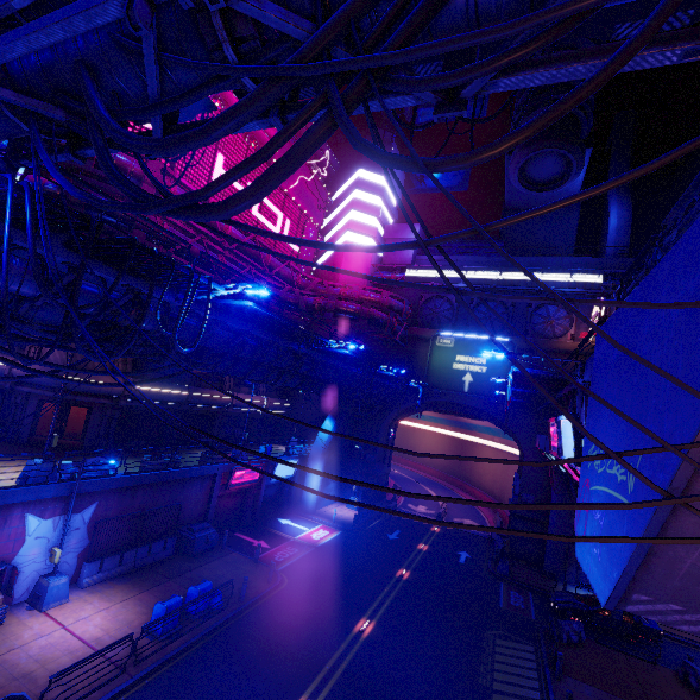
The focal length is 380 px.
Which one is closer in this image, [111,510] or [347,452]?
[111,510]

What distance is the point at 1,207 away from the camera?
668cm

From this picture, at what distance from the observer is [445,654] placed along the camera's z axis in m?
17.0

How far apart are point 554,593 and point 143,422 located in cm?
2898

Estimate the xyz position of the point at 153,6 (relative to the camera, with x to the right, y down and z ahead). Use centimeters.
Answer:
(-214, -372, 413)

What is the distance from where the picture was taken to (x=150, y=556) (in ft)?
62.8

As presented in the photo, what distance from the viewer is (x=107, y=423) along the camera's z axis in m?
22.9

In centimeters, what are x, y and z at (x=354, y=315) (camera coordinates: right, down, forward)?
(32, -283, 3182)

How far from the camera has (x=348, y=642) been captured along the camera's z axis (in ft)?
53.9

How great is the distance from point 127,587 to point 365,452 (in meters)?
24.8

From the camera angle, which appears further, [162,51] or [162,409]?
[162,51]

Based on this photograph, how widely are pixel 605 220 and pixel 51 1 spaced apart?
51752 mm

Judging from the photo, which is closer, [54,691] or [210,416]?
[54,691]

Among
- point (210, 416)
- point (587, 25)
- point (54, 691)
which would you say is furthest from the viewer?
point (210, 416)

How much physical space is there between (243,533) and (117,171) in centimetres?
2616

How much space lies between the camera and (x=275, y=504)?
32.0 meters

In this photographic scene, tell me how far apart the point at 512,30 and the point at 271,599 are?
22.1 meters

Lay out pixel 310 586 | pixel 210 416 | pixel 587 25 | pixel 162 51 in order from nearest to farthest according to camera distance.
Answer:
pixel 162 51 < pixel 587 25 < pixel 310 586 < pixel 210 416

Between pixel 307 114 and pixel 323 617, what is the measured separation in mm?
20713

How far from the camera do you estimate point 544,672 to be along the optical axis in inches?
675

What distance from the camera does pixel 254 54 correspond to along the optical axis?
4445 mm

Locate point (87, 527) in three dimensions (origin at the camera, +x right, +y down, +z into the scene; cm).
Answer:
(-1184, 798, 1652)

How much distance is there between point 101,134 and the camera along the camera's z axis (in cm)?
544
